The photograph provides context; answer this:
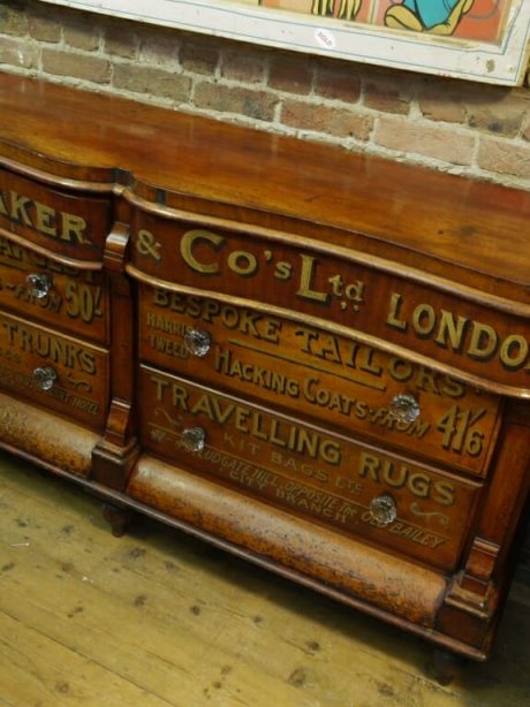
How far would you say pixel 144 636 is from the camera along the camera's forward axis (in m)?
1.78

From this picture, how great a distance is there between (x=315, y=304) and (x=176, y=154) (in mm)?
535

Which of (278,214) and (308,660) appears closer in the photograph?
(278,214)

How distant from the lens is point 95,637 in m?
1.76

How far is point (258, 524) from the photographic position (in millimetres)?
1767

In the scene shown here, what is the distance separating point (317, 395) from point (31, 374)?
2.67ft

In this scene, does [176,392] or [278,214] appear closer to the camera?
[278,214]

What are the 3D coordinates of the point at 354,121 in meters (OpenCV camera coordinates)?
(0.23, -0.59, 1.96)

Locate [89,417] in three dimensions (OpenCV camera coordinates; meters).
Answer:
(-0.45, 0.16, 1.94)

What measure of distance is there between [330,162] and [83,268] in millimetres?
643

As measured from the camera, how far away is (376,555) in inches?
66.2

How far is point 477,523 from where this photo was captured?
1554 millimetres

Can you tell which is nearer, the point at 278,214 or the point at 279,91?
the point at 278,214

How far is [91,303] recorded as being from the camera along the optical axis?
5.89 ft

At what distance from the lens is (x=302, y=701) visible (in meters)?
1.66

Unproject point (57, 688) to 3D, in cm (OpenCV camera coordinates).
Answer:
(-45, 72, 164)

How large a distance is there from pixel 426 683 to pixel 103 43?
1.90 meters

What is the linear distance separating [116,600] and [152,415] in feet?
1.51

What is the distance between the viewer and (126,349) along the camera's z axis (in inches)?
70.8

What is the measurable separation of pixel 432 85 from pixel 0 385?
1.36 m

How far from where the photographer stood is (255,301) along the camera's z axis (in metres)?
1.56
